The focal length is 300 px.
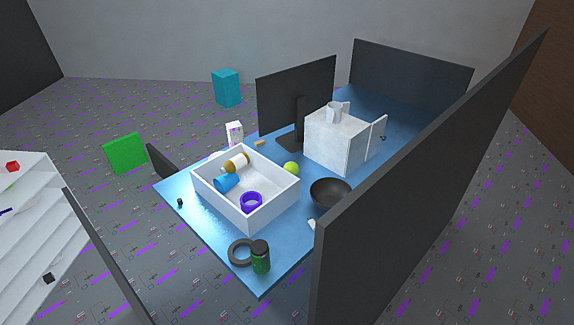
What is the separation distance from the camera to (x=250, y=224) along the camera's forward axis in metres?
1.159

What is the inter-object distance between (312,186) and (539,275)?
166.9cm

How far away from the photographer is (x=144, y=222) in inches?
87.79

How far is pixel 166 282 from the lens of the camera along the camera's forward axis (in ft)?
6.107

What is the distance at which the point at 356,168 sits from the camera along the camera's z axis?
5.010 feet

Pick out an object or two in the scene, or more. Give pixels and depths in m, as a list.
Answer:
- mug [334, 113]: 1.365 m
- monitor [293, 99]: 1.540 m
- bottle [235, 163]: 1.356 m
- cup [226, 182]: 1.343 m

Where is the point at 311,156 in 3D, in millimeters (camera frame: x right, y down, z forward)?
(129, -34, 1572)

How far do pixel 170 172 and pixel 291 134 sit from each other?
110.8 centimetres

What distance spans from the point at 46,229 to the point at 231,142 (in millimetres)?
1322

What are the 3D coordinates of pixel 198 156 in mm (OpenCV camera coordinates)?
(-839, -61, 2850)

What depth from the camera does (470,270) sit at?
6.247 feet

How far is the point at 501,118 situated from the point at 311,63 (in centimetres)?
108.0

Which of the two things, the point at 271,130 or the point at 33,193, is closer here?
the point at 271,130

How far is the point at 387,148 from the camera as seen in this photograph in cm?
165.6

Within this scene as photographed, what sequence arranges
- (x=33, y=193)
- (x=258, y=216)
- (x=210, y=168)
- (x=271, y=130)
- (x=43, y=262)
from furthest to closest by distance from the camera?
(x=43, y=262) → (x=33, y=193) → (x=271, y=130) → (x=210, y=168) → (x=258, y=216)

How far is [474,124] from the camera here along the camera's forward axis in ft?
3.574

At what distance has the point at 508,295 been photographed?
177.6 centimetres
